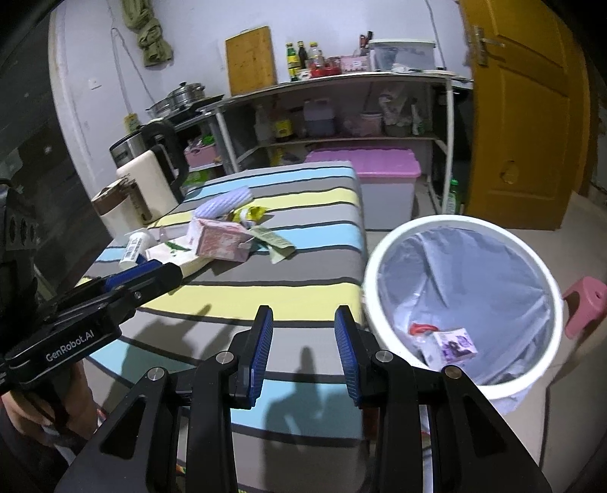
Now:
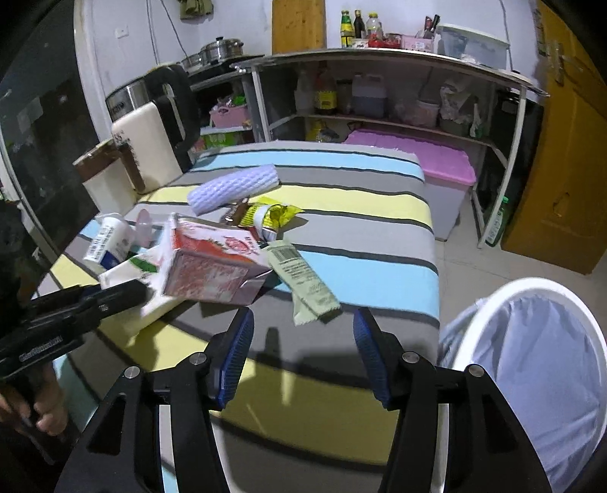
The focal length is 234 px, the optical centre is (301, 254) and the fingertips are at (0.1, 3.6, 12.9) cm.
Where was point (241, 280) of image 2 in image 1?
[237, 243]
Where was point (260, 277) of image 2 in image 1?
[248, 242]
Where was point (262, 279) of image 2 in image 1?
[250, 243]
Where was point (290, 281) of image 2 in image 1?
[266, 240]
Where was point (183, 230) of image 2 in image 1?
[202, 222]
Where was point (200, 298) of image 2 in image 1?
[215, 257]
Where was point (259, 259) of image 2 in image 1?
[246, 232]
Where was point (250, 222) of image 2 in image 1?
[238, 219]
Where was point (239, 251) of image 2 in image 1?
[234, 230]
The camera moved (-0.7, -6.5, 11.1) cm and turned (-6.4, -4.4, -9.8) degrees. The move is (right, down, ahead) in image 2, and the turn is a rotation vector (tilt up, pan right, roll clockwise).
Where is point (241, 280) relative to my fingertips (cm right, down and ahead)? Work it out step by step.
In image 1: (237, 243)
Lens distortion: small
Corrected for the turn = (237, 243) rotated by (6.4, 4.4, 9.8) degrees = (260, 208)
Disparity in y = 208 - 280 = -72 px
Pixels from centre = 208 - 254 = -46 px
Depth = (focal length * move down - pixels from centre * move ahead) / disparity = (234 * (-6.5) - (-46) * 11.1) / (-72) = (-1521 - (-510.6)) / (-72) = -1010.4 / (-72) = 14.0 cm
Right of the camera = (x - centre x) * depth / focal length = (241 - 301) * 14.0 / 234 = -3.6 cm
Down from the camera = (y - centre y) * depth / focal length = (280 - 254) * 14.0 / 234 = 1.6 cm
From the fingertips = (right, down, depth) - fingertips = (-3.6, 1.6, 14.0) - (0.1, 3.6, 12.9) = (-3.7, -2.0, 1.1) cm
Between the fingers? no
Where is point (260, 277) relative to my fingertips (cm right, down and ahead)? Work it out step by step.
In image 1: (248, 242)
Lens distortion: small
Corrected for the turn = (248, 242) rotated by (6.4, 4.4, 9.8) degrees = (271, 209)
Disparity in y = 209 - 277 = -68 px
Pixels from centre = 209 - 254 = -45 px
Depth = (focal length * move down - pixels from centre * move ahead) / disparity = (234 * (-6.5) - (-45) * 11.1) / (-68) = (-1521 - (-499.5)) / (-68) = -1021.5 / (-68) = 15.0 cm
Right of the camera = (x - centre x) * depth / focal length = (260 - 301) * 15.0 / 234 = -2.6 cm
Down from the camera = (y - centre y) * depth / focal length = (277 - 254) * 15.0 / 234 = 1.5 cm
From the fingertips = (right, down, depth) - fingertips = (-2.6, 1.5, 15.0) - (0.1, 3.6, 12.9) = (-2.7, -2.1, 2.1) cm
Between the fingers? no
